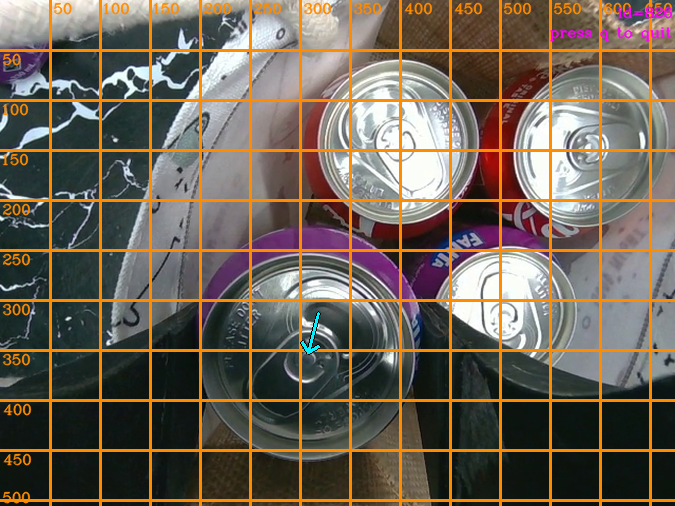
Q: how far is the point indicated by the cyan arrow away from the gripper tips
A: Estimated at 4.5 centimeters.
